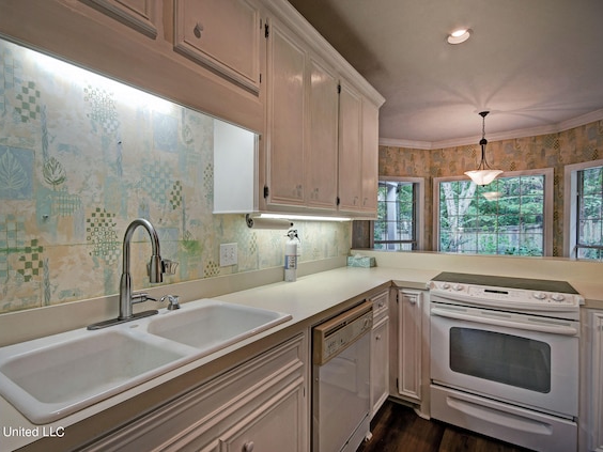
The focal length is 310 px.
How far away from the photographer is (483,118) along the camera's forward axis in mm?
3628

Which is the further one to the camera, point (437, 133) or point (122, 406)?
point (437, 133)

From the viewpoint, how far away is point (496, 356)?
1853mm

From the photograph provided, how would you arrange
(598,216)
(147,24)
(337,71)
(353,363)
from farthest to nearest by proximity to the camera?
1. (598,216)
2. (337,71)
3. (353,363)
4. (147,24)

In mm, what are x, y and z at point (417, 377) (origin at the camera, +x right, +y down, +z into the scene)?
(823, 1071, 2130)

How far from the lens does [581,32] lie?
1950mm

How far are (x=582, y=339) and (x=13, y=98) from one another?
2.73 metres

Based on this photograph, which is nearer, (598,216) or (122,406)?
(122,406)

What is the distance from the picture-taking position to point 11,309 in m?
0.97

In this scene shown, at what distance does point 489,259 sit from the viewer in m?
2.44

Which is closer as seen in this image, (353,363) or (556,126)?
(353,363)

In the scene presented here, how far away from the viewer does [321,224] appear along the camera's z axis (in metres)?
2.57

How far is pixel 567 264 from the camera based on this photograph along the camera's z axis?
2.18 m

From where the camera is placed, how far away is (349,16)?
72.8 inches

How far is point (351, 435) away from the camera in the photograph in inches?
65.9

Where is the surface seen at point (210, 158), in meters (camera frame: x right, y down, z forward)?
(-0.47, -0.35, 1.60)

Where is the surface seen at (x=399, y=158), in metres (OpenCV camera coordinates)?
(1.51, -1.03, 4.64)

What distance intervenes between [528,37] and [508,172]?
107 inches

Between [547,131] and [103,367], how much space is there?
520 cm

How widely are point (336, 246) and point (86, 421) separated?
2305 millimetres

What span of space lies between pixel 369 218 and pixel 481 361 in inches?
51.2

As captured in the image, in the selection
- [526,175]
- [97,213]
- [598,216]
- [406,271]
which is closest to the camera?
[97,213]

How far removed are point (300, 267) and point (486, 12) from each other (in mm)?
1985
